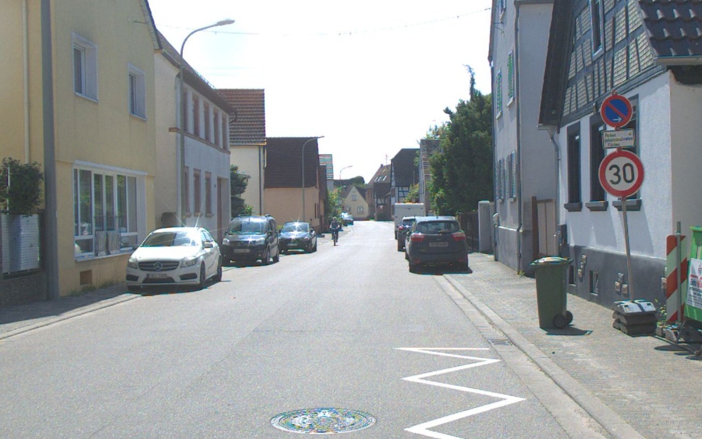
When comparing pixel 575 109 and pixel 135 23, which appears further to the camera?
pixel 135 23

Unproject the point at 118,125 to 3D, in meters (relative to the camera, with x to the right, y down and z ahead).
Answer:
(-6.21, -2.39, 22.73)

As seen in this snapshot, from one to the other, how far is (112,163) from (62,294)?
4.51 m

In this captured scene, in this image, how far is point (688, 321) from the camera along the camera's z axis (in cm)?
996

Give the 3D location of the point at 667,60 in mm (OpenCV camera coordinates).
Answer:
(3868, -1849, 10169)

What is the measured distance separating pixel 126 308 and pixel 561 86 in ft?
31.4

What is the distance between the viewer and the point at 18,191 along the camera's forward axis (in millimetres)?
17149

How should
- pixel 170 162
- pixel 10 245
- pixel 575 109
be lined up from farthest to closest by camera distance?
pixel 170 162, pixel 10 245, pixel 575 109

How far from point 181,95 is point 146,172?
501 centimetres

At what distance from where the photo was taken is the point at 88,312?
15837 millimetres

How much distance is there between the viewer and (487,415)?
6.65 meters

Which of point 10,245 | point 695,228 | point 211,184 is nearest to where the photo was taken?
point 695,228

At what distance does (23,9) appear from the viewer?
61.1 feet

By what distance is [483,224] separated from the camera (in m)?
34.5

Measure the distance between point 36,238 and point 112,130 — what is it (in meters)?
4.76

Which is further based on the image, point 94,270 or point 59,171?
point 94,270

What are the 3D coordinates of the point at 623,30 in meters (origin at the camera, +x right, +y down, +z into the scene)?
(4.12, -2.72, 12.59)

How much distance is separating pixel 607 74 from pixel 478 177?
947 inches

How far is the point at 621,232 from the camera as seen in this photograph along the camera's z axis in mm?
12910

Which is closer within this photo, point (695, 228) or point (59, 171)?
point (695, 228)

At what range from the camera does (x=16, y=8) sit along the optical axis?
18.7 m

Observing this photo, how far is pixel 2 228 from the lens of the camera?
16362 mm

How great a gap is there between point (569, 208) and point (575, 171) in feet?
2.56
